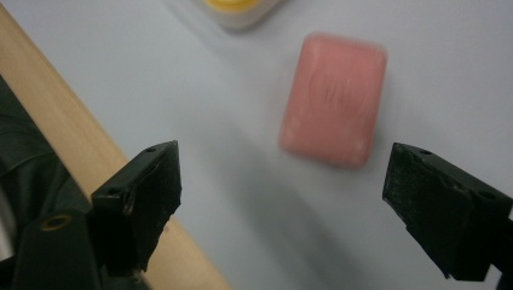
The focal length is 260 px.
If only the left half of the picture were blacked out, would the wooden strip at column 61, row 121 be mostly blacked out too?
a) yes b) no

a) yes

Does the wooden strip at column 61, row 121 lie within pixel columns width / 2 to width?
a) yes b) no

b) no

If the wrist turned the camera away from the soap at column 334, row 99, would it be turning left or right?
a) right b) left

b) left

